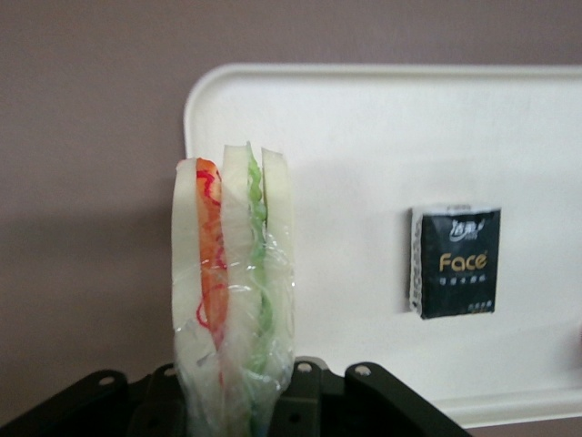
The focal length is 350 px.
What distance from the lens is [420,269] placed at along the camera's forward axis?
9.30 inches

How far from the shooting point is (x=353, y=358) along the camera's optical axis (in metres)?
0.265

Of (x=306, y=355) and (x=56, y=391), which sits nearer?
(x=306, y=355)

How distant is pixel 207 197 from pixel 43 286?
0.554 ft

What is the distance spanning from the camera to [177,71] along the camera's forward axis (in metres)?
0.219

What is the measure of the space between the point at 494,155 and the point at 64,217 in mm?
295

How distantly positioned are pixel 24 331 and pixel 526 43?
39.3 cm

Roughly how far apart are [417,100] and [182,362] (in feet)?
0.700

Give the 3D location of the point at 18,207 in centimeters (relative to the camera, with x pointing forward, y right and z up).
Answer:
(22.3, -17.5, 1.0)

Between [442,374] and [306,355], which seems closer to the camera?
[306,355]

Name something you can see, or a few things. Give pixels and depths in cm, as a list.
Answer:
- cream tray (364,137): 23.7 cm
- sandwich (232,273): 12.9 cm

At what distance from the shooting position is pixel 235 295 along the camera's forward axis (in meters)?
0.126

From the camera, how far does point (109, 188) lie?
0.227 m

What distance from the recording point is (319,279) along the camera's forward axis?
0.251 metres

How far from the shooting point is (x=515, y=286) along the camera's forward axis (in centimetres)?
26.8

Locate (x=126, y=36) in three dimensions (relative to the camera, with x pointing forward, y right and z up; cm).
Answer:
(21.3, -10.1, 11.3)

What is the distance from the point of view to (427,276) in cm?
23.2

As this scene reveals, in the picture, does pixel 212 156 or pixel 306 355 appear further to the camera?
pixel 212 156
